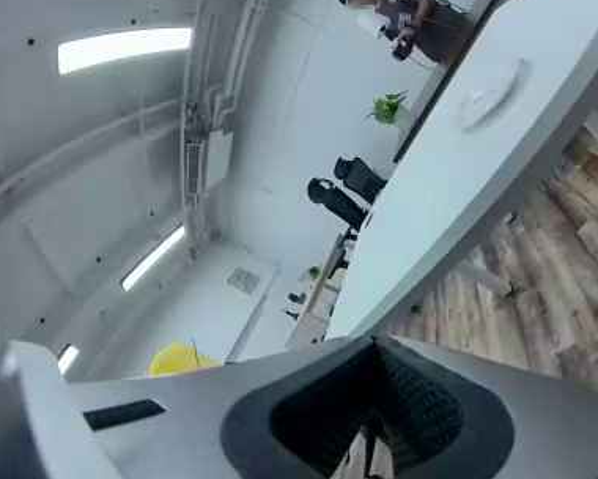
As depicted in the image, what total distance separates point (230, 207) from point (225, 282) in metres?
1.536

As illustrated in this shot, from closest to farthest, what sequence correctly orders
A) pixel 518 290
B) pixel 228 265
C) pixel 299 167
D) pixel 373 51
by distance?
1. pixel 518 290
2. pixel 373 51
3. pixel 299 167
4. pixel 228 265

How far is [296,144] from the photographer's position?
3449 mm

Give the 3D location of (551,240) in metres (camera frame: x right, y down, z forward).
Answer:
(1.087, 0.026, 0.664)

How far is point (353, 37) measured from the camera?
7.241 ft

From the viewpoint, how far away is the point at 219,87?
9.847 ft

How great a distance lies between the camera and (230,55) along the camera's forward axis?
278.9cm

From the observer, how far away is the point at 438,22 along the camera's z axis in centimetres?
100.8

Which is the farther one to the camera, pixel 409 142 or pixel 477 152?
pixel 409 142

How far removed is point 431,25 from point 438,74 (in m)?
0.629

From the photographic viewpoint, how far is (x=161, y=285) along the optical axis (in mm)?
4546

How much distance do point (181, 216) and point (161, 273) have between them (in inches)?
44.49

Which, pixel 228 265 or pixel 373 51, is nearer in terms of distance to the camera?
pixel 373 51

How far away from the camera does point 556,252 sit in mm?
622

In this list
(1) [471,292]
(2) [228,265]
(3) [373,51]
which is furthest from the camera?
(2) [228,265]

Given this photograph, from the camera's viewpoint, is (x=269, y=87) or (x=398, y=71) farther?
(x=269, y=87)

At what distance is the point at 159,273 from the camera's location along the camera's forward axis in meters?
4.440

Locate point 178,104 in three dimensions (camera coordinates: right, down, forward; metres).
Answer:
(-1.851, -1.874, 3.195)

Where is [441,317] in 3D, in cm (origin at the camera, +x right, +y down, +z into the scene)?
(87.0, 51.9, 128.9)

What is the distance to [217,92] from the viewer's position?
2975 mm

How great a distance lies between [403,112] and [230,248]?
5125mm

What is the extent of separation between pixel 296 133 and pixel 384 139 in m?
1.293
